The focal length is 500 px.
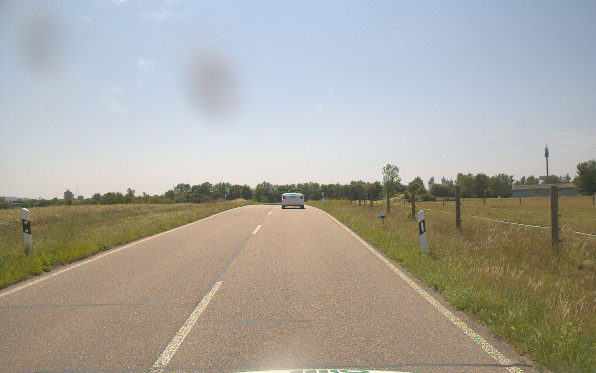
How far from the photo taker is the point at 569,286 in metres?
6.18

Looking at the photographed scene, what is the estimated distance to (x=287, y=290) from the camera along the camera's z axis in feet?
23.5

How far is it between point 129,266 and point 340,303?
4.68 meters

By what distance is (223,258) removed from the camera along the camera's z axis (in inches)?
401

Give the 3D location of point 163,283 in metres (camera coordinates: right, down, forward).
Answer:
(-2.14, 1.46, 7.71)

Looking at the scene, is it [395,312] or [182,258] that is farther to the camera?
[182,258]

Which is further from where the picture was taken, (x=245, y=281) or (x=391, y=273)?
(x=391, y=273)

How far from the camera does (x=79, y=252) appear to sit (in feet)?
34.7

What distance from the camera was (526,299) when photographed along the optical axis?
232 inches

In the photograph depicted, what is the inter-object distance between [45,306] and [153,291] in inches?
54.3

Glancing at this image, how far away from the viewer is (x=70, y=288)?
745 centimetres

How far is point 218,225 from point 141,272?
10382 mm

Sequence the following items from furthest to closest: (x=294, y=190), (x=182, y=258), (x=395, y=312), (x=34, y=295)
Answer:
(x=294, y=190) > (x=182, y=258) > (x=34, y=295) > (x=395, y=312)

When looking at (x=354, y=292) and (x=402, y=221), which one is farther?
(x=402, y=221)

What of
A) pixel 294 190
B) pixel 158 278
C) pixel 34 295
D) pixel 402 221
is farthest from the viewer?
pixel 294 190

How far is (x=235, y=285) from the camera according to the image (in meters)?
7.53

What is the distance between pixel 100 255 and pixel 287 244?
4.42m

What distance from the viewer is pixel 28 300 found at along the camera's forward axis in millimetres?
6866

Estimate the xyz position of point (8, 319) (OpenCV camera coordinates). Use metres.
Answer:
(-3.38, 1.48, 5.76)

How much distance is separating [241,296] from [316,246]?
5.41 meters

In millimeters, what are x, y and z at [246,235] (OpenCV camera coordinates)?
(-1700, 1482, 14942)

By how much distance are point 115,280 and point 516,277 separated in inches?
234

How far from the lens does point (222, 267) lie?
9.22 m
